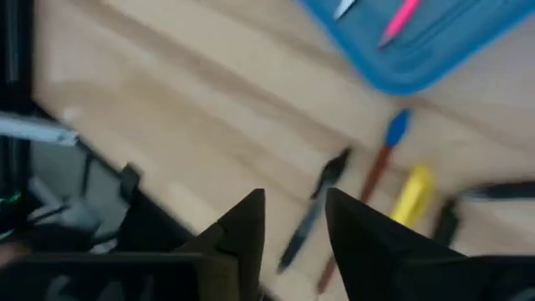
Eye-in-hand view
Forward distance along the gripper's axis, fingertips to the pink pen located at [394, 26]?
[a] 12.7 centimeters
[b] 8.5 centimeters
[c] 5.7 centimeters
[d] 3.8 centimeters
b
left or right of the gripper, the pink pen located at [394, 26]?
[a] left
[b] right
b
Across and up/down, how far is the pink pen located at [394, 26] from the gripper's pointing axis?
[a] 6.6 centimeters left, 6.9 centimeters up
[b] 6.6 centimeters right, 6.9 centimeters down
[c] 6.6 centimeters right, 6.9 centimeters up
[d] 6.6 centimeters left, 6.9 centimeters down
c
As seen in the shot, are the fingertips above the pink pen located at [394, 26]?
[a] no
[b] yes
a
